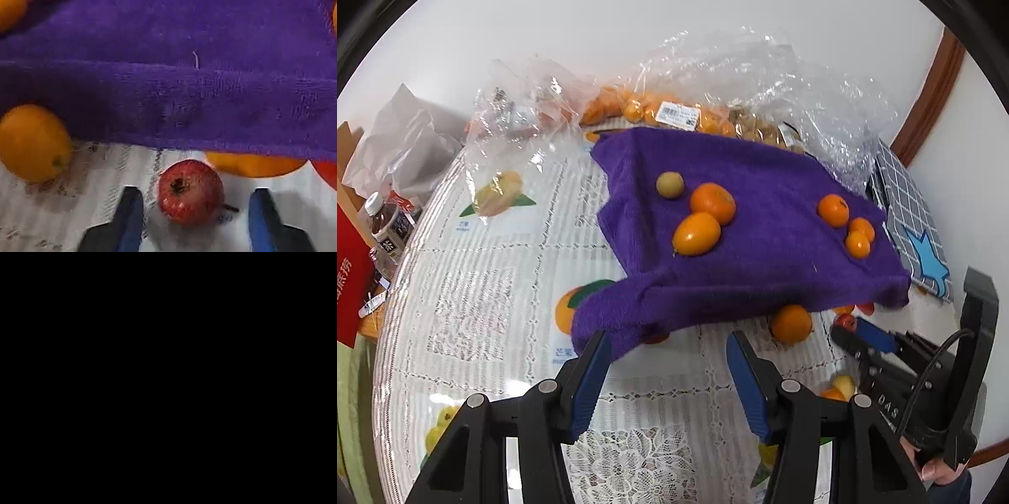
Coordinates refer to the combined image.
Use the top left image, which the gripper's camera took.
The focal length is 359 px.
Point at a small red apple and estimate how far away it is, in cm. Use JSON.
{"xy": [192, 192], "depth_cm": 11.6}
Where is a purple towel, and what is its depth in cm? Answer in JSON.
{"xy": [189, 3], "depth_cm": 19.4}
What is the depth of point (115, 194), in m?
0.14
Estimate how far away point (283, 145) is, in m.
0.13
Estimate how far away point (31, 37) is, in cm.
19.2
